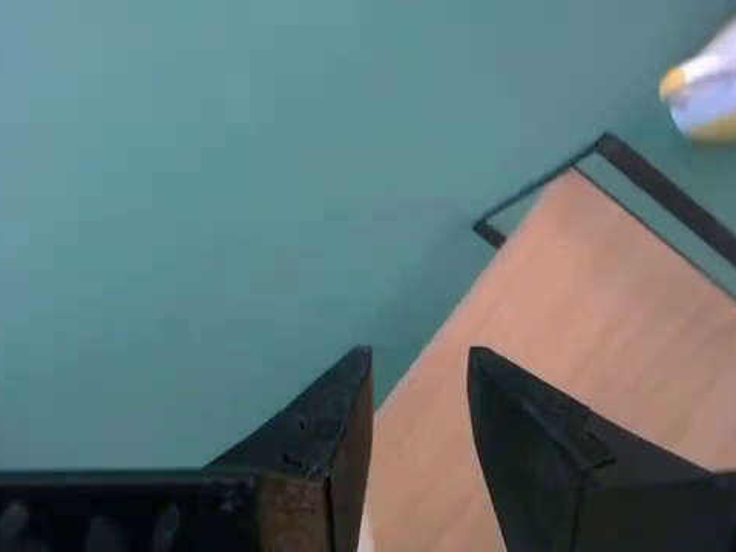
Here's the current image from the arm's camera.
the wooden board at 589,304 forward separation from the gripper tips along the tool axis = 11.9 cm.
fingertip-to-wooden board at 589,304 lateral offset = Right 8.9 cm.
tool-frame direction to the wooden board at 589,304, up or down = Down.
